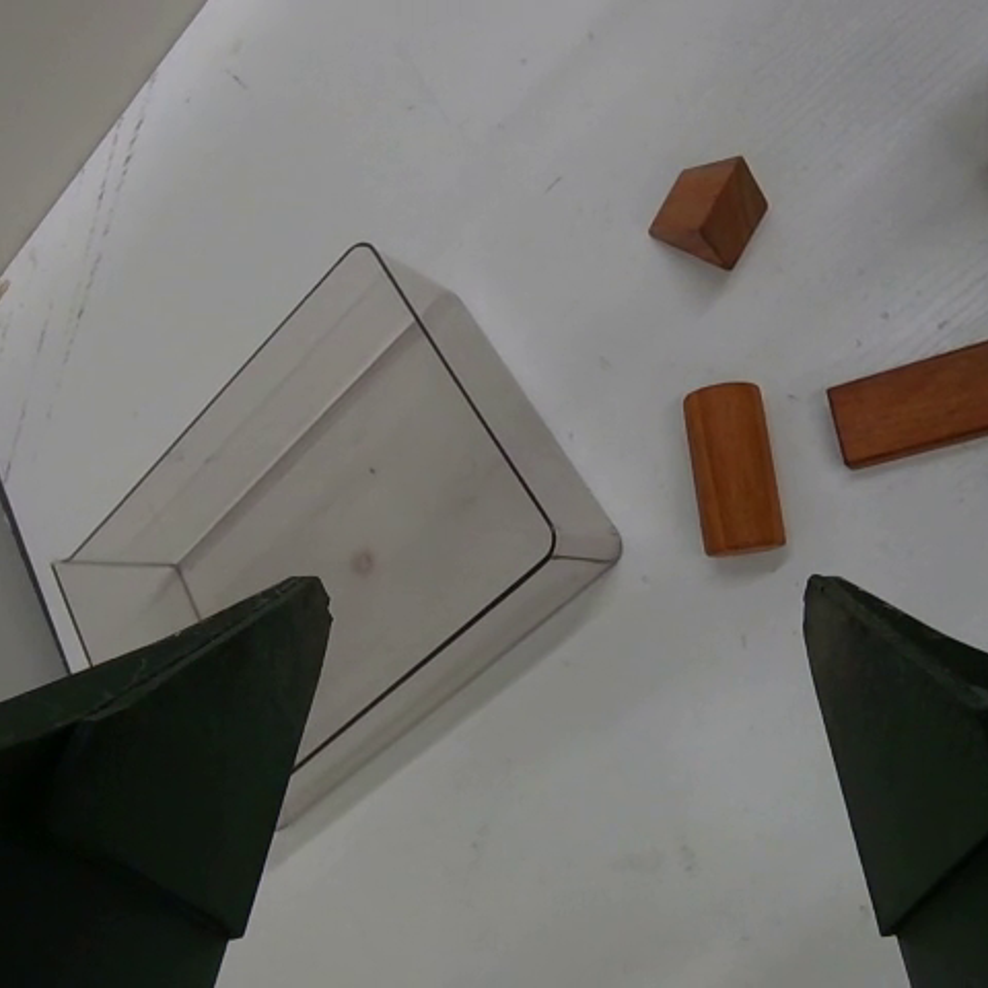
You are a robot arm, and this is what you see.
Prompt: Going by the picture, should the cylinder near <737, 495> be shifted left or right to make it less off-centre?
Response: Left

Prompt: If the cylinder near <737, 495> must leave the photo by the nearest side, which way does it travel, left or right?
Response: Right

